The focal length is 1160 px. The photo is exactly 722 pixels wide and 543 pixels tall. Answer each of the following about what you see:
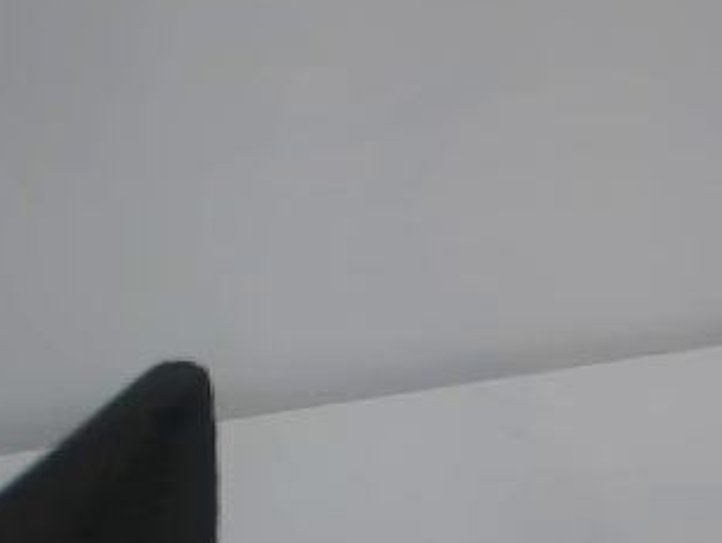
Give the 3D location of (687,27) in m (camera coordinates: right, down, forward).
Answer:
(0.160, -0.119, 0.549)

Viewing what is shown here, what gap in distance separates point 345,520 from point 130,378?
136 millimetres

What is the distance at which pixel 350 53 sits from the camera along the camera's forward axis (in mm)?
521

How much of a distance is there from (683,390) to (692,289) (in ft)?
0.20

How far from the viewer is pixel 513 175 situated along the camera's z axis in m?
0.58

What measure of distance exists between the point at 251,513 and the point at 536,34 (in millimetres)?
251

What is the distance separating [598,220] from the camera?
605mm

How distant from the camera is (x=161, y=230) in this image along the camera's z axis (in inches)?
21.77

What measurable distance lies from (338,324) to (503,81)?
0.15m

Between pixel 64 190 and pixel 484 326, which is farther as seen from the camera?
pixel 484 326

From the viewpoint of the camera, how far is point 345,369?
2.040 ft

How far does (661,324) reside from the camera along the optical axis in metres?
0.66

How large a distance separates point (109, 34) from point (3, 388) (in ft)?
0.61

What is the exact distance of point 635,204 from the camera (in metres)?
0.60

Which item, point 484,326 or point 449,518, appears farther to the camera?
point 484,326

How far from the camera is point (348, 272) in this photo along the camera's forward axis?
0.59 metres

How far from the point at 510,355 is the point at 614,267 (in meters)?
0.07

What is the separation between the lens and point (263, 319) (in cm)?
59.4

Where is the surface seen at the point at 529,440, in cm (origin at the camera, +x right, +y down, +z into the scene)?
(8.3, 8.3, 58.0)

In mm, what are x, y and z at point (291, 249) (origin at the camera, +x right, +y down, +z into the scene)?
(-33, -11, 574)
